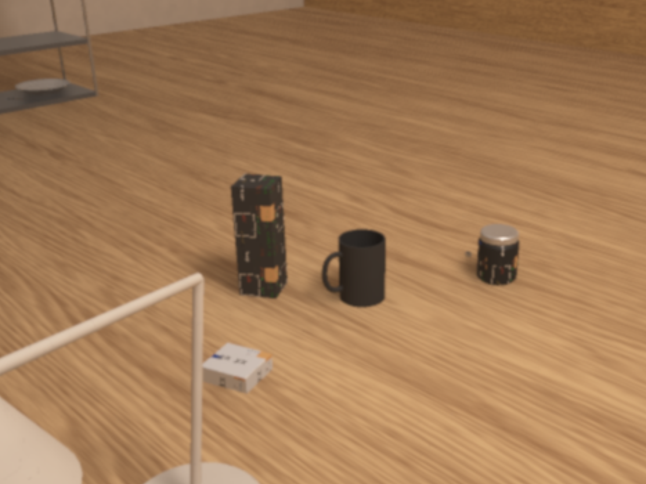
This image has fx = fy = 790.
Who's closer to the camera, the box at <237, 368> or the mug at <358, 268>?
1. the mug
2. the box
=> 2
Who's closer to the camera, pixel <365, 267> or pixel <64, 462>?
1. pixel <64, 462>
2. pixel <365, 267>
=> 1
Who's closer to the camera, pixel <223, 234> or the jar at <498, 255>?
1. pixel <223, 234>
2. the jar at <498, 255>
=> 2
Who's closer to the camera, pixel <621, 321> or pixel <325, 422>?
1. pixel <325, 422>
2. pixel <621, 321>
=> 1
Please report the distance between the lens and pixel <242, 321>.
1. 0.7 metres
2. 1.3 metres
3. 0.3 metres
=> 2
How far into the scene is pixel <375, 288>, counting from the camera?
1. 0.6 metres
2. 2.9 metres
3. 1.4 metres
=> 3
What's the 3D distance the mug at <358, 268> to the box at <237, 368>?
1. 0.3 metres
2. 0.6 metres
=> 1
